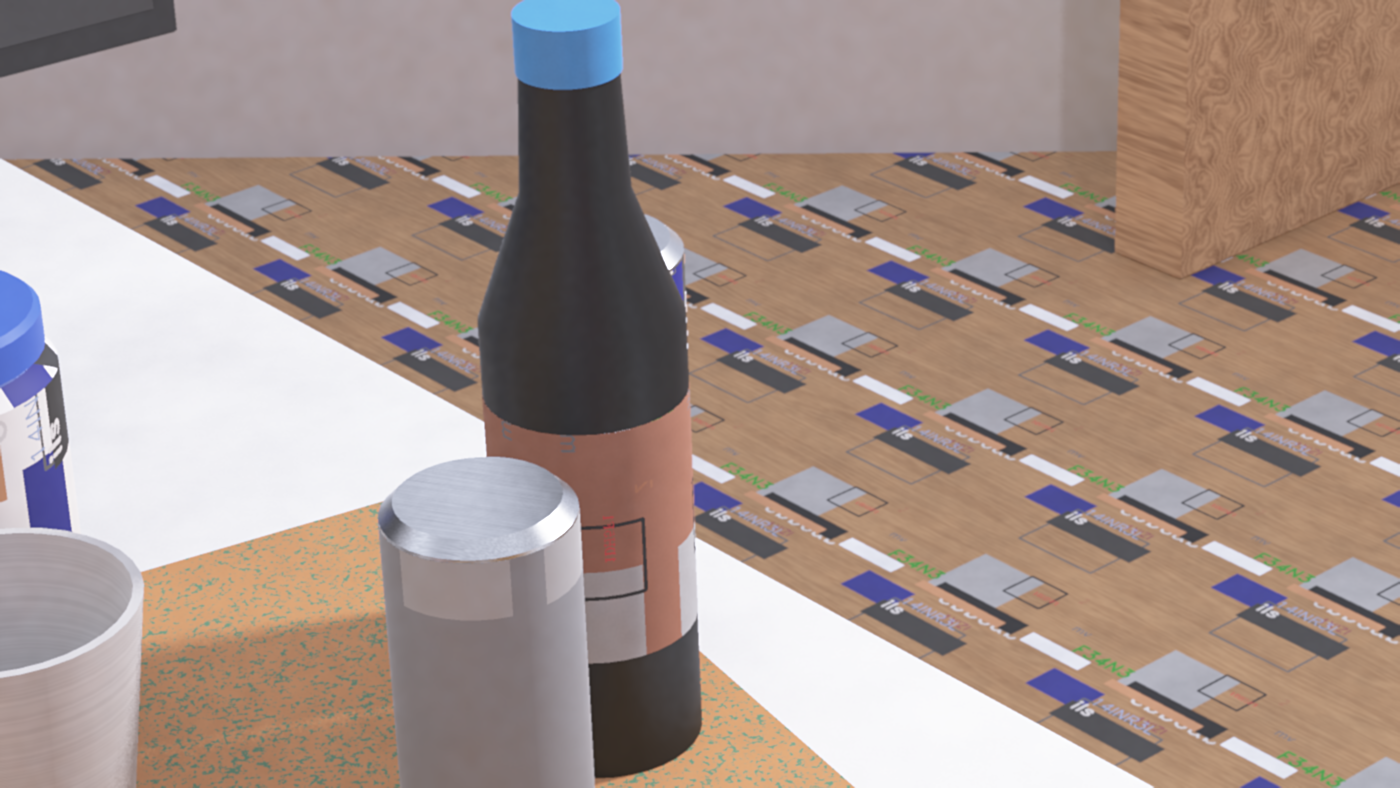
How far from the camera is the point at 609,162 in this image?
100.5 cm

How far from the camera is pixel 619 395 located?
3.344 ft

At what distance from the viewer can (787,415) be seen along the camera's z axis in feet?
10.833

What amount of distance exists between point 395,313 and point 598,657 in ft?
8.146

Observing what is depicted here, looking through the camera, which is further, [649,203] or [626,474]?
[649,203]

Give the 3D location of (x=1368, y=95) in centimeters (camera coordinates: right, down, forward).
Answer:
(66.8, -29.8, 362.4)

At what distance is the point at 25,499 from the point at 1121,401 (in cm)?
233.4

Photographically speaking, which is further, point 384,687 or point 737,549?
point 737,549

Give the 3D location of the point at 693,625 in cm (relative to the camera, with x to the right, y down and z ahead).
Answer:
(-0.2, 6.9, 107.6)

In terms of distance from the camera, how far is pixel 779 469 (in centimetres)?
321.0

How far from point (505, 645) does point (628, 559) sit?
106 millimetres

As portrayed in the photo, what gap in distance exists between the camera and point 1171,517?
311.0 centimetres

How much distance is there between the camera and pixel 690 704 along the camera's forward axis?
3.554 feet

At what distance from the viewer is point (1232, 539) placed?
3.072 metres

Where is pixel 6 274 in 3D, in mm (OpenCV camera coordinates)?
(-203, -35, 1063)

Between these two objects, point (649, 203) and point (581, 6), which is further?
point (649, 203)

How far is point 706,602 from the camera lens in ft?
3.826

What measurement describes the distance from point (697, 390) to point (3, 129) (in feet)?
3.116

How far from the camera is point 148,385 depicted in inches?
51.88

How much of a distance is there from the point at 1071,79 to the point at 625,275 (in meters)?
2.810

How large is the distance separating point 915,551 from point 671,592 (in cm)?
202.5

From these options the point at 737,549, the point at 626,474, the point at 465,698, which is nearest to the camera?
the point at 465,698

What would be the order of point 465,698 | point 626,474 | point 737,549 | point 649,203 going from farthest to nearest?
point 649,203, point 737,549, point 626,474, point 465,698
